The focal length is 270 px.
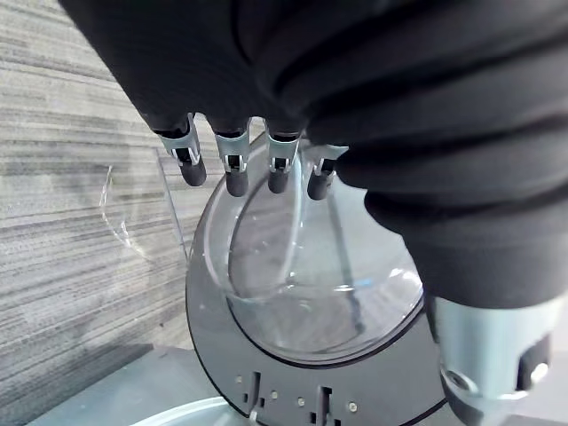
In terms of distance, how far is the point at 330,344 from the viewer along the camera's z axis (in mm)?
247

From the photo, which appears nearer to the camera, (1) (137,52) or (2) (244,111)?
(1) (137,52)

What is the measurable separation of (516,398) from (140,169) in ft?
2.175

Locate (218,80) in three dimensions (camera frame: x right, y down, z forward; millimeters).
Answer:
(-19, -37, 70)

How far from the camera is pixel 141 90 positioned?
0.081 meters

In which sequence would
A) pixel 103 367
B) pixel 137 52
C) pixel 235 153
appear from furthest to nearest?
pixel 103 367, pixel 235 153, pixel 137 52

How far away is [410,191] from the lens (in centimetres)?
6.2

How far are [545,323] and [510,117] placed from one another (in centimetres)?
6.3

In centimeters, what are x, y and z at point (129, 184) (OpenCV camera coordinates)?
(-34.0, -8.0, 56.0)

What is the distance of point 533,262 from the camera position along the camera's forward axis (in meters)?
0.060

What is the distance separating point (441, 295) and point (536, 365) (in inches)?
1.55

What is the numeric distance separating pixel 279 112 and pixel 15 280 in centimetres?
54.4

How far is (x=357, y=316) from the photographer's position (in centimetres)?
24.0

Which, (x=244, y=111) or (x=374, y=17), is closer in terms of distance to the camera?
(x=374, y=17)

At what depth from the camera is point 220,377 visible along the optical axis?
1.000ft

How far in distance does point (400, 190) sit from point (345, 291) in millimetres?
201

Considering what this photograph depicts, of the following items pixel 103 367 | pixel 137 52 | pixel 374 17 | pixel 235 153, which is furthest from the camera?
pixel 103 367

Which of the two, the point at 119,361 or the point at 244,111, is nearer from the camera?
the point at 244,111

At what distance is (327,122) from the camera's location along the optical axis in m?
0.064

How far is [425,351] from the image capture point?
0.197 meters

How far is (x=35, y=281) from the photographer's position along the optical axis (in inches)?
16.68

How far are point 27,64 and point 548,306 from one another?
71.6 centimetres

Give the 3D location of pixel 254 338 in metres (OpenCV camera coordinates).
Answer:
(-0.041, 0.126, 0.291)
